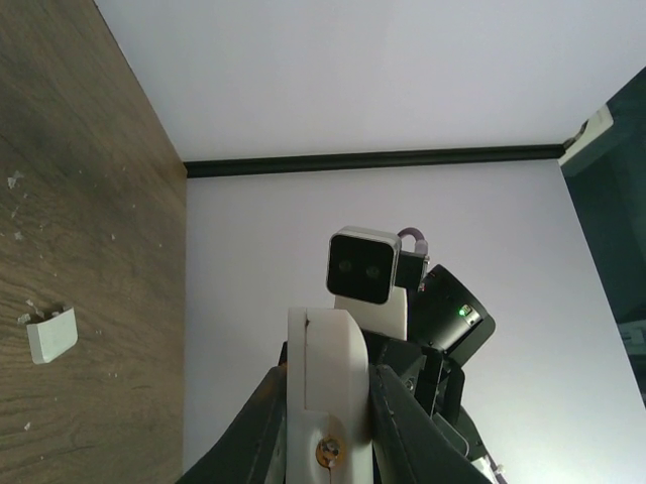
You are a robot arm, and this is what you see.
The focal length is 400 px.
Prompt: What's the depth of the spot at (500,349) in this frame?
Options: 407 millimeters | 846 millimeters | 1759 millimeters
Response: 846 millimeters

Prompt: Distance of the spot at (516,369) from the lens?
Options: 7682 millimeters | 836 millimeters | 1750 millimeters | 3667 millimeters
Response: 836 millimeters

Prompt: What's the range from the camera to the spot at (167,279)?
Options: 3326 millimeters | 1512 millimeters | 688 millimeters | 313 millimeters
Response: 688 millimeters

